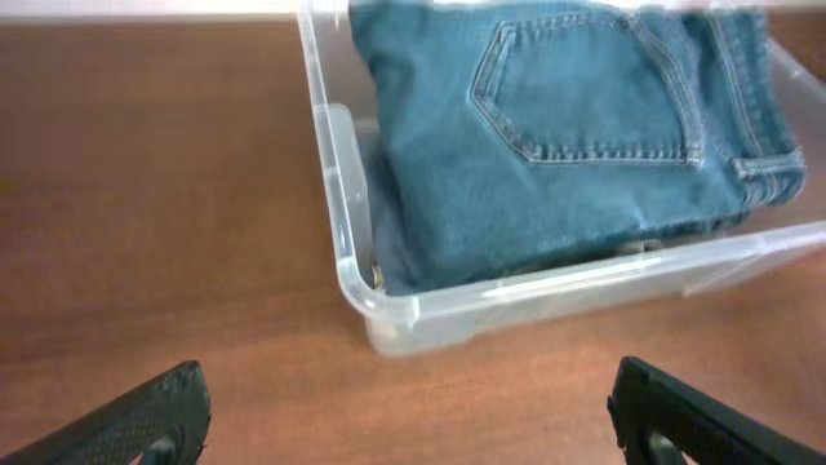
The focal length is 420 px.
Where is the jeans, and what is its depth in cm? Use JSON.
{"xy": [586, 134], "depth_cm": 29.0}
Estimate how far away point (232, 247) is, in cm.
35.1
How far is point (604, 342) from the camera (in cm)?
33.8
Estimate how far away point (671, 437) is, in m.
0.075
